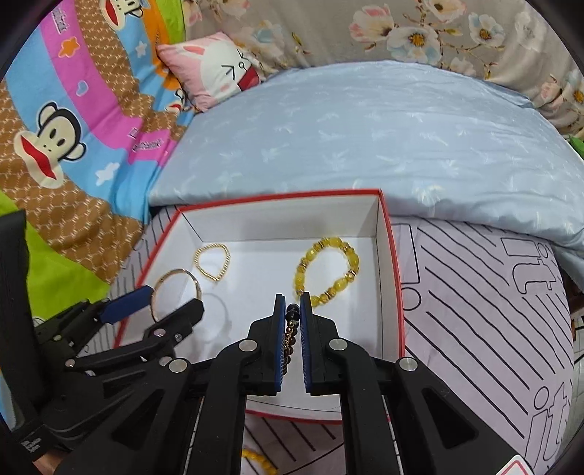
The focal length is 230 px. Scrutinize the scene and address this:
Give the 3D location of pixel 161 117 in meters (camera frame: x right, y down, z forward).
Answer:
(-0.378, -0.369, 0.493)

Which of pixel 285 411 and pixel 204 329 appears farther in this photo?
pixel 204 329

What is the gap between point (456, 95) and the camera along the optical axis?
1.387 feet

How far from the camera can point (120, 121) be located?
1.302ft

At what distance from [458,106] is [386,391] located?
0.625 m

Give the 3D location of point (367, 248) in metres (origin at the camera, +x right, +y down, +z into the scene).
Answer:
(0.077, 0.002, 0.229)

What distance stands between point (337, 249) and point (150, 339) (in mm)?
191

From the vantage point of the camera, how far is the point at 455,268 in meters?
0.186

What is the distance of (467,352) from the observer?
0.135 meters

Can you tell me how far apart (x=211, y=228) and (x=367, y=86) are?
1.909 ft

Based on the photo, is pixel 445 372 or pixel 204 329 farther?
pixel 204 329

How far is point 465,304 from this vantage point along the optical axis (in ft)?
0.530

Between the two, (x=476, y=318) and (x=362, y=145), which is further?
(x=362, y=145)

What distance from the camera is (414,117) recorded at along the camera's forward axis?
33.6 cm

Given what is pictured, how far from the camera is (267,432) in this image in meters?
0.136

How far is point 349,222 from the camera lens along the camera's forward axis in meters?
0.224

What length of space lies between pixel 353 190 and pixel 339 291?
0.308 feet

